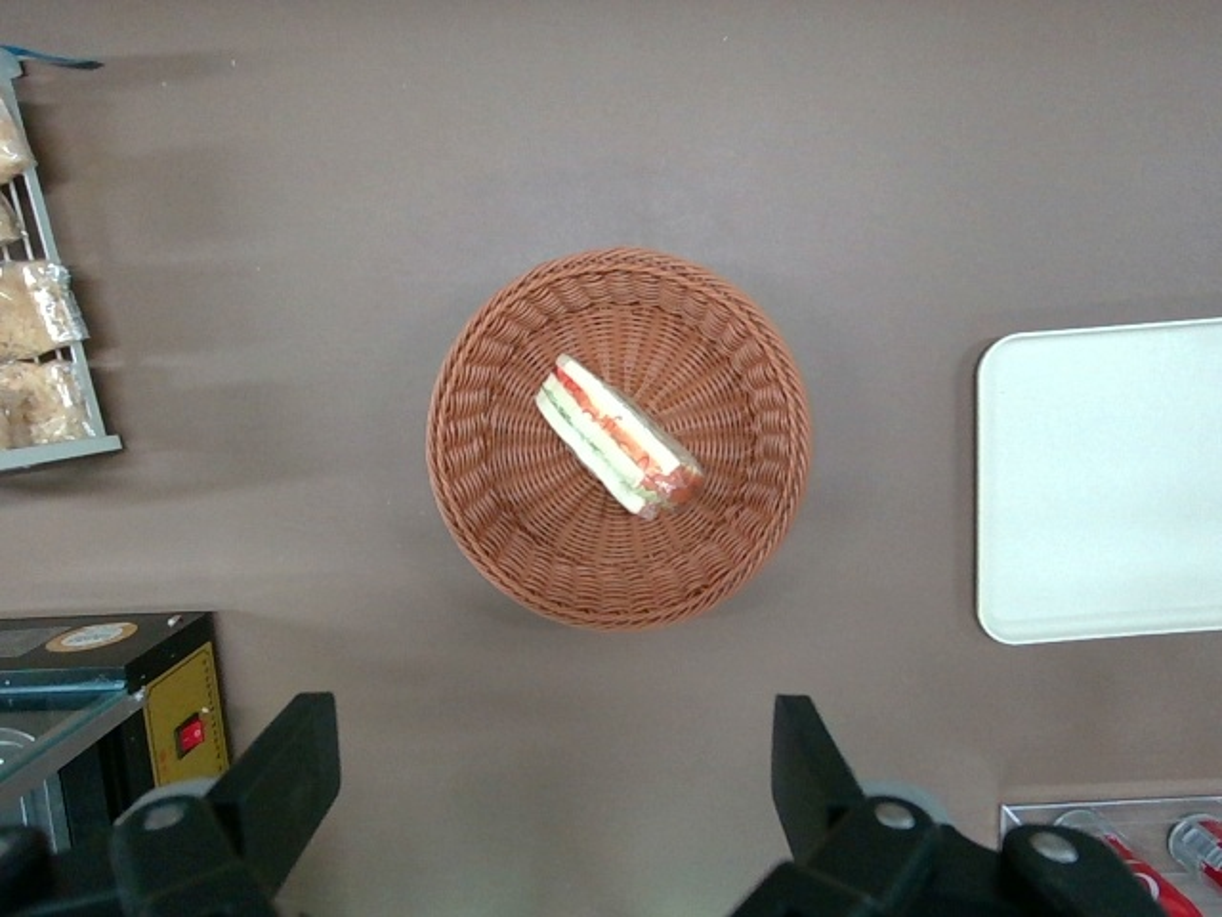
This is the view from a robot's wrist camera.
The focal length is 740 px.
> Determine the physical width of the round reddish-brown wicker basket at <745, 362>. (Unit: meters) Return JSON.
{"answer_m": 0.292}
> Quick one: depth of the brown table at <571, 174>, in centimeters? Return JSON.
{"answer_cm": 58.7}
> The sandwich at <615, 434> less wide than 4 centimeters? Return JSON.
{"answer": false}
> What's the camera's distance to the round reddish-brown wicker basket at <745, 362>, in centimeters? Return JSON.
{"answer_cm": 57.9}
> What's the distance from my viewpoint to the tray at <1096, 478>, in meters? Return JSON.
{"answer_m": 0.619}
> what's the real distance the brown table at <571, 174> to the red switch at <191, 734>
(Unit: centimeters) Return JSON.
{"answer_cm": 54.7}
